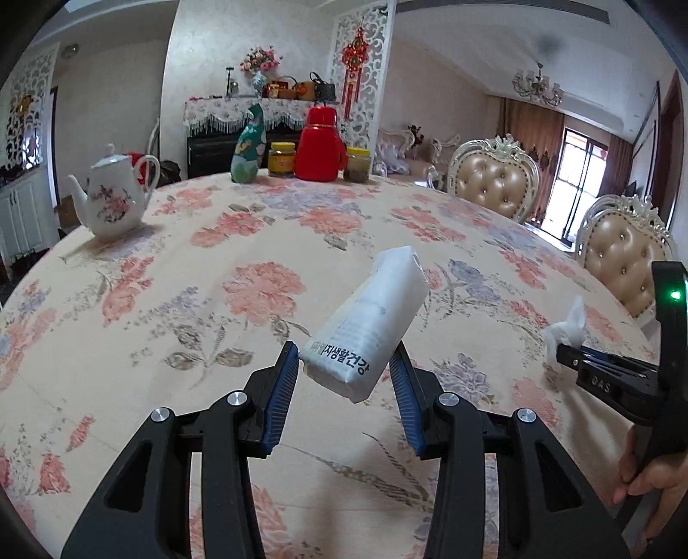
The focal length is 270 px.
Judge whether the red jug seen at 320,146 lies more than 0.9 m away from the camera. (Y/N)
N.
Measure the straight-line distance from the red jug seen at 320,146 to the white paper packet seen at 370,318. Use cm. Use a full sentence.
Going straight from the red jug seen at 320,146 to the white paper packet seen at 370,318 covers 74.8 cm.
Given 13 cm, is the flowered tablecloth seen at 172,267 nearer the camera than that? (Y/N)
N.
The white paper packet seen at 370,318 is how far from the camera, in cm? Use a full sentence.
Along the camera's viewing axis, the white paper packet seen at 370,318 is 10.1 cm out.
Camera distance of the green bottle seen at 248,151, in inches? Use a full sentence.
Seen from the camera, the green bottle seen at 248,151 lies at a depth of 25.2 in.
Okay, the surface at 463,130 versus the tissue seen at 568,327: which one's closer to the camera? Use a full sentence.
Between the surface at 463,130 and the tissue seen at 568,327, the one closer to the camera is the tissue seen at 568,327.
